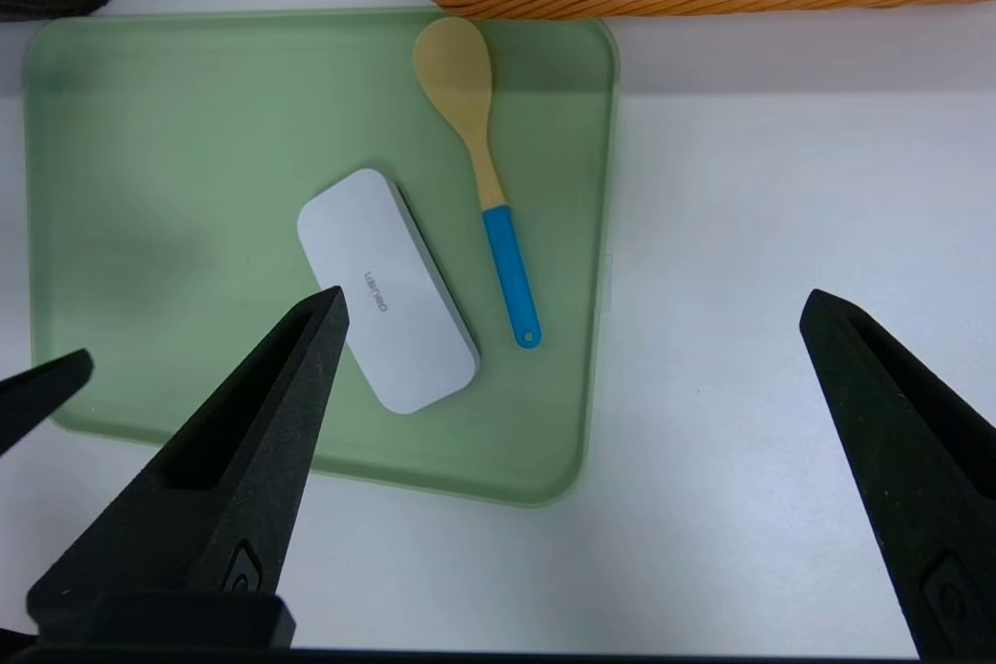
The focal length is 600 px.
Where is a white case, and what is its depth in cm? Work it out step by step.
Pixel: (410, 342)
Opposite edges: (333, 186), (438, 399)
Span in the image = √((438 - 333)² + (399 - 186)²) = 237 px
Real span ≈ 13.0 cm
Distance = focal length × real span / span in the image = 600 × 13.0 / 237 = 32.9 cm
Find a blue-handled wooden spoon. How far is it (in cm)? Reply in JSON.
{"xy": [452, 58], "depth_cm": 32.3}
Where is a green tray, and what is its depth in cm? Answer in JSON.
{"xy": [202, 116], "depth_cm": 37.0}
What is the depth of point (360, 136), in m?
0.348
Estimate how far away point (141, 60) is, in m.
0.376
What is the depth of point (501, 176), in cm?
33.2
